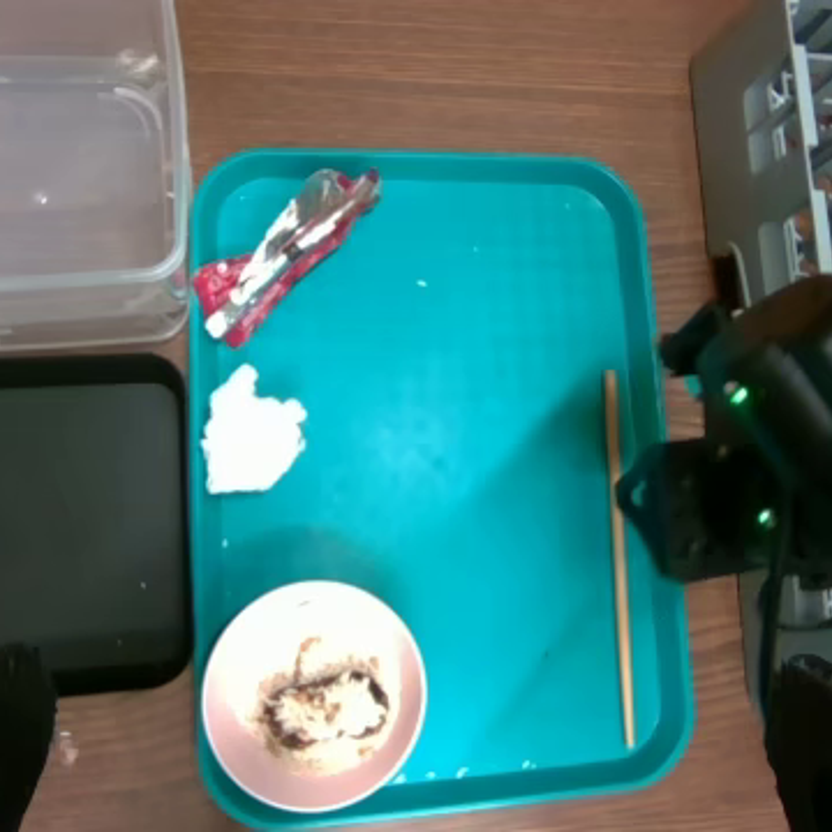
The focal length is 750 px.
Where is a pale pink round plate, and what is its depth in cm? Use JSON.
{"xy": [315, 608], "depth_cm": 43.2}
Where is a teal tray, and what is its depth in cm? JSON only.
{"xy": [444, 338], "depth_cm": 49.6}
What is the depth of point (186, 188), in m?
0.383
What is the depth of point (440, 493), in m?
0.480
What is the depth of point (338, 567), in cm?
46.4
